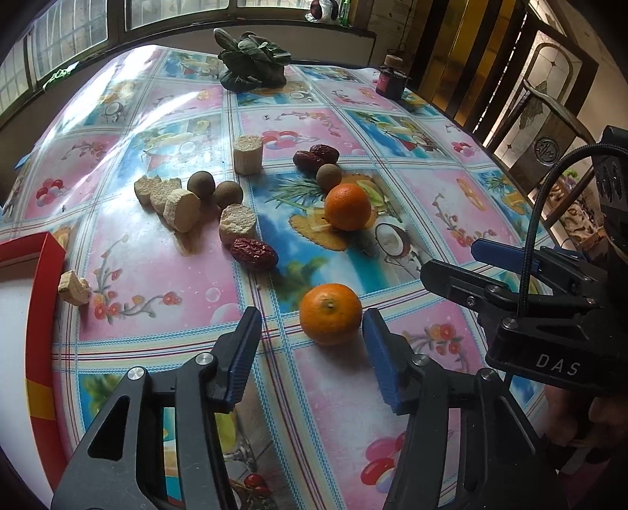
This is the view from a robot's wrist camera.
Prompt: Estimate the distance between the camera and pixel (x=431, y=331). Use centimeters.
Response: About 14.5 cm.

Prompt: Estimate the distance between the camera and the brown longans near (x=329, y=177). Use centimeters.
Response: About 18.9 cm.

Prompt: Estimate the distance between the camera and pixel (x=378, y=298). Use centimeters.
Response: About 15.4 cm.

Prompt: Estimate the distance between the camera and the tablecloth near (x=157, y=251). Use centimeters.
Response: About 14.7 cm.

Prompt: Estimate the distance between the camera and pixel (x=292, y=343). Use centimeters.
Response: About 13.0 cm.

